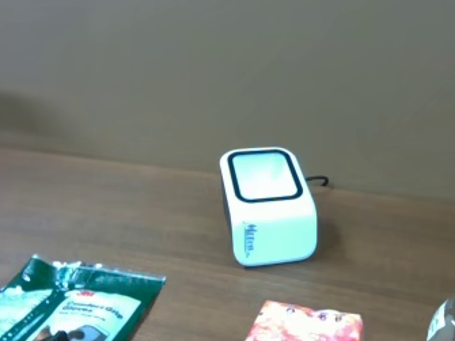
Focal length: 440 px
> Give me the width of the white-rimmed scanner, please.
About 3.6 in.
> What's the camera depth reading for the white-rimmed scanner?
About 17.5 in.
